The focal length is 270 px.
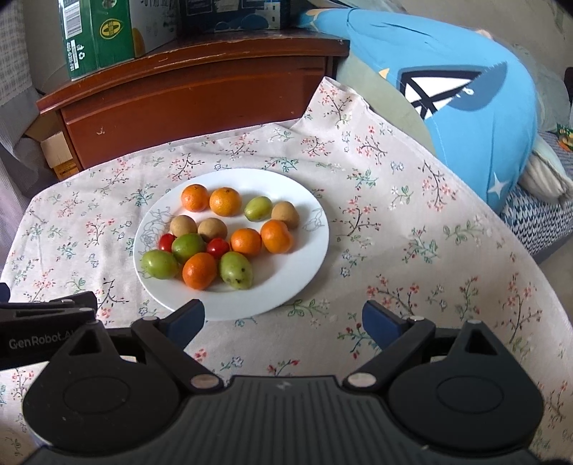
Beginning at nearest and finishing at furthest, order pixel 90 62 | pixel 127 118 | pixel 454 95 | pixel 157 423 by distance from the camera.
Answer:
pixel 157 423 < pixel 454 95 < pixel 90 62 < pixel 127 118

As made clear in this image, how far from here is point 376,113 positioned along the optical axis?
313 millimetres

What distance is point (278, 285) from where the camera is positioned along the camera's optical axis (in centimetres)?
22.8

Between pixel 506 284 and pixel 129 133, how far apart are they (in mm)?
532

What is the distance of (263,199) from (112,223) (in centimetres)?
19.8

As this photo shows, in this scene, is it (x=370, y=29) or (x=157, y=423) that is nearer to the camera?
(x=157, y=423)

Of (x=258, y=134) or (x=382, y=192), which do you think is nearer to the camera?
(x=382, y=192)

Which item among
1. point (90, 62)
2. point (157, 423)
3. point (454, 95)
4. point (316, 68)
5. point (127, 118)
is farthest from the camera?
point (316, 68)

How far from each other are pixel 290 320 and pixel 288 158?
0.788 ft

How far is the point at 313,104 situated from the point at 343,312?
31.6 centimetres

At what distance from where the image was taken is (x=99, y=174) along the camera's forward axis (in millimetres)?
356

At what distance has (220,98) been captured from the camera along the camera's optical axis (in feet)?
1.175

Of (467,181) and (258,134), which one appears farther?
(258,134)

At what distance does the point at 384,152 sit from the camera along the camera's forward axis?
0.305 m

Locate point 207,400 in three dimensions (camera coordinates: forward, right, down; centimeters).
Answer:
(4.9, -1.6, 3.5)

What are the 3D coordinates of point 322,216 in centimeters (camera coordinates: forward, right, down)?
(27.8, 4.2, -2.5)

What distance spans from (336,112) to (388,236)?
0.702 feet

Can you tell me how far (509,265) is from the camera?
0.610ft

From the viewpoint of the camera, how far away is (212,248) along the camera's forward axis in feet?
0.774

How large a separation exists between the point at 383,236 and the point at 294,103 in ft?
0.878

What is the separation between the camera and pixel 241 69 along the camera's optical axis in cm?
32.9

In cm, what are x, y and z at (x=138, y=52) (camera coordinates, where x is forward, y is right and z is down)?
(25.7, -19.8, -25.9)

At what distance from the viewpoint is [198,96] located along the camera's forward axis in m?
0.343
